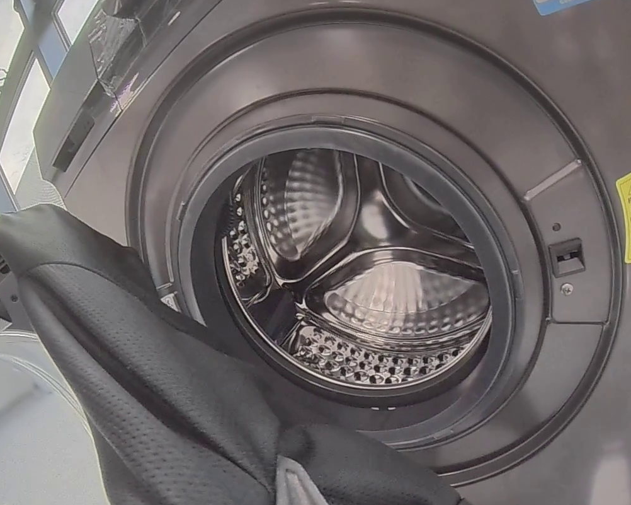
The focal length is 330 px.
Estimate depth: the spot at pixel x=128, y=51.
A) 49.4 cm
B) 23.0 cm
B) 23.0 cm

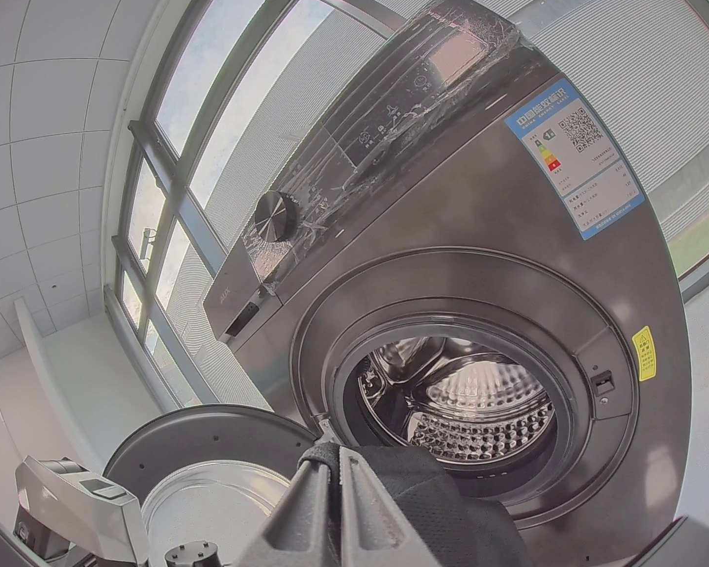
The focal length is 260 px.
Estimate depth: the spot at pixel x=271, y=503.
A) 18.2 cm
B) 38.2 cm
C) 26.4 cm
C) 26.4 cm

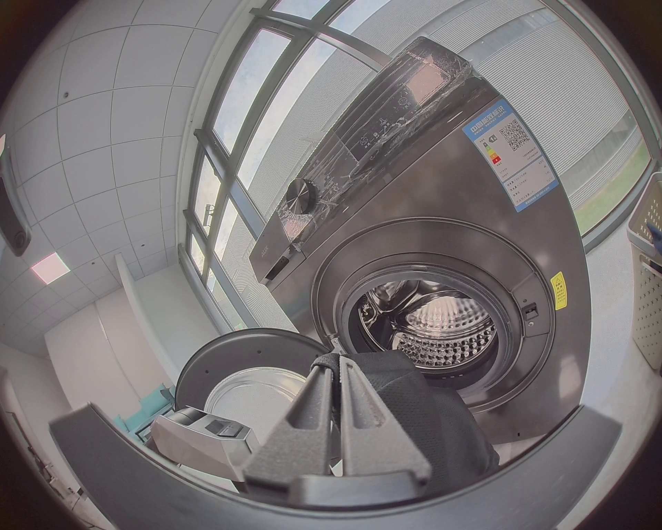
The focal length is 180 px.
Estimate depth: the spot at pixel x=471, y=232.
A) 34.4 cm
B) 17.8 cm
B) 17.8 cm

